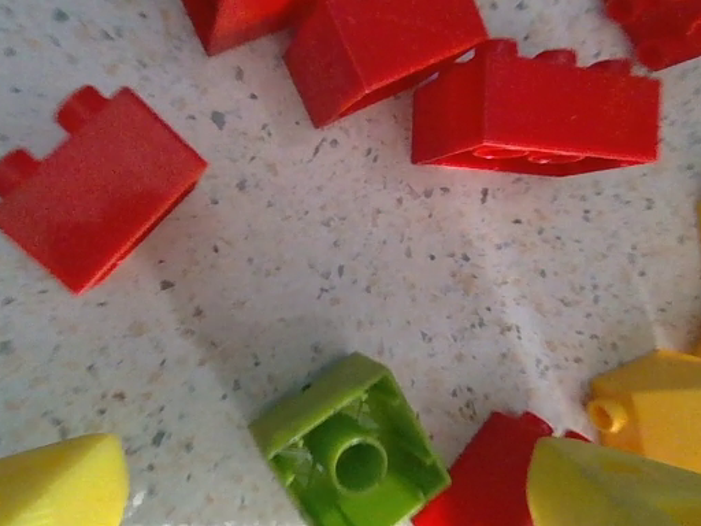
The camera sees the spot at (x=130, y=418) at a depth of 11.6 cm.
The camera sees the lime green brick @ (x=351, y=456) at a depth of 11.8 cm.
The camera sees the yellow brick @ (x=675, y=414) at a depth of 14.4 cm.
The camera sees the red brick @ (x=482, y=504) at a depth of 12.8 cm.
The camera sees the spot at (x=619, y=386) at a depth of 15.3 cm.
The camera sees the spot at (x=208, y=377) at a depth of 12.2 cm.
